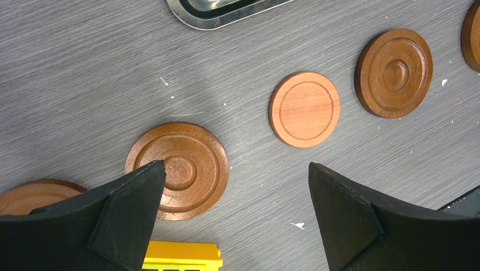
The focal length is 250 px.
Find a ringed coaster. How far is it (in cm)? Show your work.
Pixel: (394, 71)
Opposite edges: (384, 117), (403, 29)
Size in the image = √((403 - 384)² + (117 - 29)²) = 90 px
Real size ≈ 10.7 cm
Distance = focal length · real size / size in the image = 250 · 10.7 / 90 = 29.7 cm
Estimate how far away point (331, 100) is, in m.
0.291
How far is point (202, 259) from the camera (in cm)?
26.5
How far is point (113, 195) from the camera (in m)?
0.090
